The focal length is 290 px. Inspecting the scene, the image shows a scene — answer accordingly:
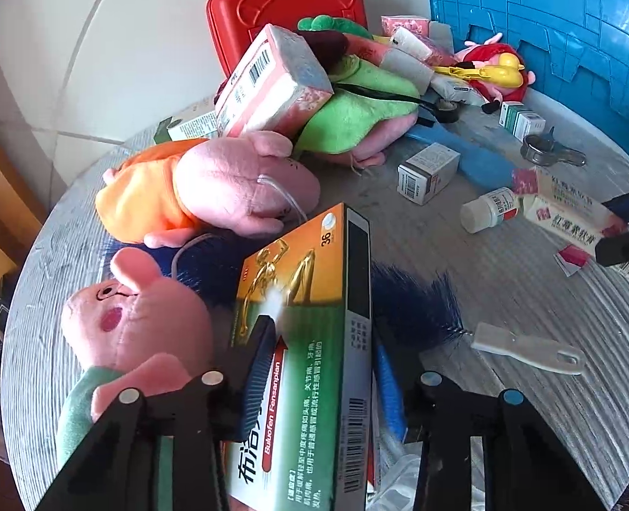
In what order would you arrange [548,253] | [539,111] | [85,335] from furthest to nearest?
[539,111] > [548,253] > [85,335]

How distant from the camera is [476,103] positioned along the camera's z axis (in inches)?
13.00

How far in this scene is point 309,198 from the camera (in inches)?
8.67

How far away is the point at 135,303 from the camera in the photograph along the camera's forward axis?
12.1 centimetres

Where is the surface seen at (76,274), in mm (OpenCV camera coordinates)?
(-300, 25, 264)

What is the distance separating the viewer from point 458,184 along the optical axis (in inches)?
9.47

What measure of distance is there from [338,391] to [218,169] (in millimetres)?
141

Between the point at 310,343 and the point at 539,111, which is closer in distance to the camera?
the point at 310,343

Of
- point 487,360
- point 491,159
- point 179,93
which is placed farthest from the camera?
point 179,93

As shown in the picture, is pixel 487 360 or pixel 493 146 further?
pixel 493 146

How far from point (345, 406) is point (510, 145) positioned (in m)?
0.348

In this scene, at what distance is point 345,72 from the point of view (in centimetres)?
22.1

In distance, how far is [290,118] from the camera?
20.2 cm

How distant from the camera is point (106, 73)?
38.7cm

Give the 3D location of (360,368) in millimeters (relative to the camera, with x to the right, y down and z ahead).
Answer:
(16, 40, 94)

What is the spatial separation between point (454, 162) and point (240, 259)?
0.201 meters

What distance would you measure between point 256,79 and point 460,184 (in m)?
0.204

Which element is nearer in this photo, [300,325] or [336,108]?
[300,325]

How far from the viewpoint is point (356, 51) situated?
0.291 m

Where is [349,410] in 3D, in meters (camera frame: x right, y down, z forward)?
(0.011, 0.051, 0.084)

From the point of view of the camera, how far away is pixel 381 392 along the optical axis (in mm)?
85

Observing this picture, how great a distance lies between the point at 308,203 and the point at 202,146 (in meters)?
0.093

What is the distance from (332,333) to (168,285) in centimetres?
9.1
